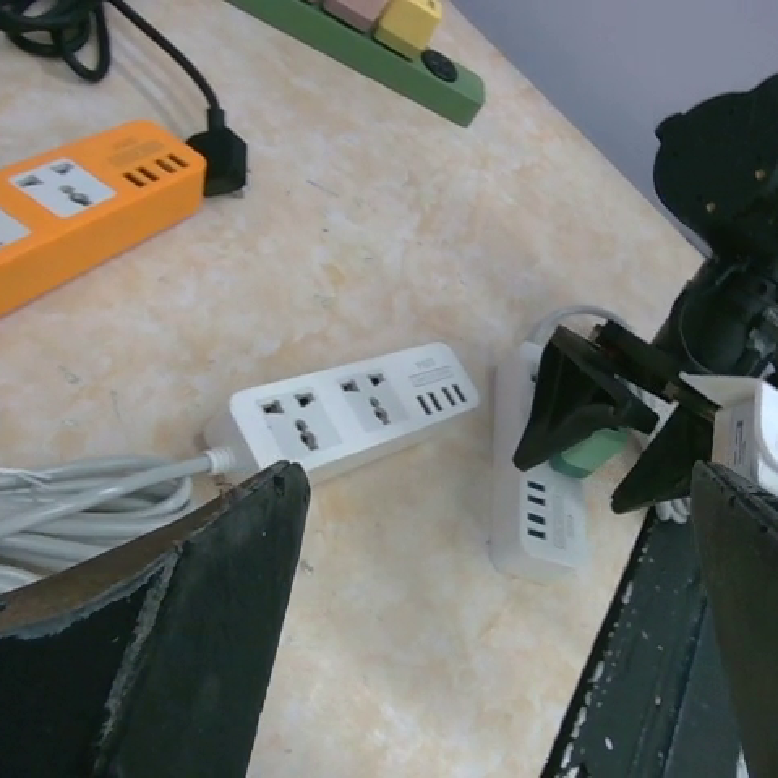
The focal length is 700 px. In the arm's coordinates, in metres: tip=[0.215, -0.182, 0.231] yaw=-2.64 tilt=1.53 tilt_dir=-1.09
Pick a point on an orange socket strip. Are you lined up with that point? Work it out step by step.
Orange socket strip: at (13, 230)
Spot straight below the gripper: (243, 703)
Gap right in the image ≈ -0.153 m
Gap up in the image ≈ 0.170 m
Image right, in the arm's axes = (cos(yaw), sin(yaw)) = (cos(-2.64), sin(-2.64)) = (-0.877, -0.481)
Image up, in the arm's axes = (-sin(yaw), cos(yaw)) = (0.481, -0.877)
Move = gap right × image right + gap up × image up = -0.153 × (-0.877, -0.481) + 0.170 × (0.481, -0.877) = (0.216, -0.075) m
New position = tip + move = (0.215, -0.182) + (0.216, -0.075) = (0.431, -0.257) m
Length of the move = √(0.216² + (-0.075)²) = 0.229 m
Lined up (within 0.02 m)? 0.229 ≥ 0.02, so no
